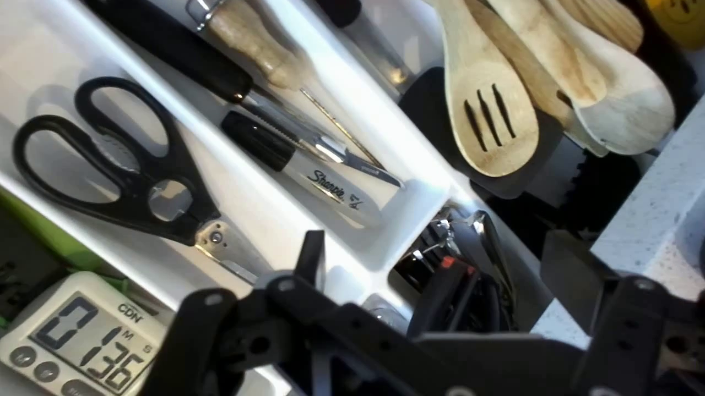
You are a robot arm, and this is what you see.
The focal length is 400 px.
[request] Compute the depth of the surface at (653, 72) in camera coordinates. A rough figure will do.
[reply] about 28 cm
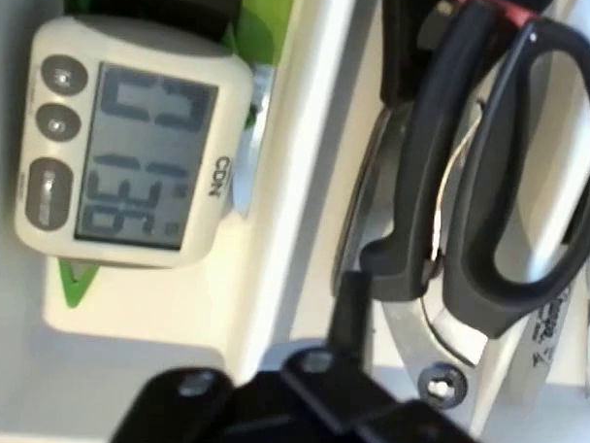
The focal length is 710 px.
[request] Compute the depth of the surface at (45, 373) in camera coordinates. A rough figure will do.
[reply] about 29 cm
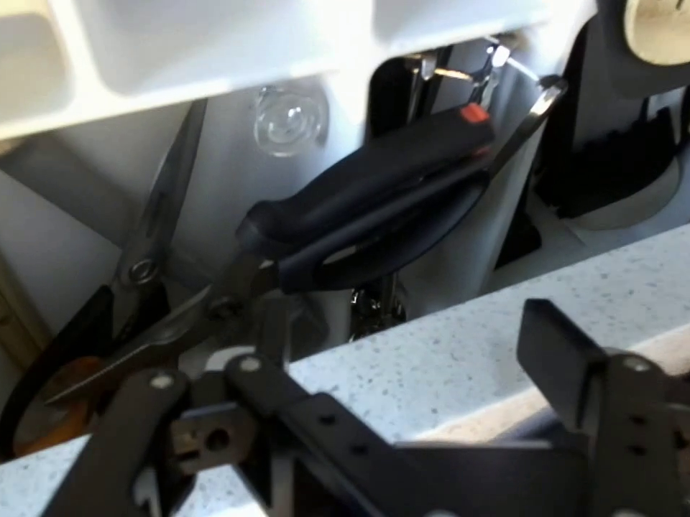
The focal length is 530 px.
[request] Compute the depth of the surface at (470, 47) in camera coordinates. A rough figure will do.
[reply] about 23 cm
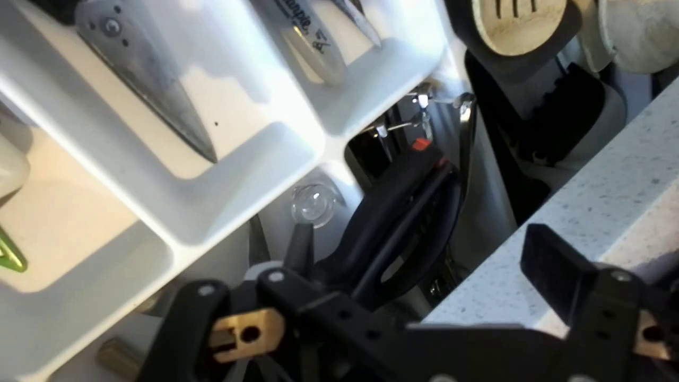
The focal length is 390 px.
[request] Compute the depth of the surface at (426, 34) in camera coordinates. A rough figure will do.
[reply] about 23 cm
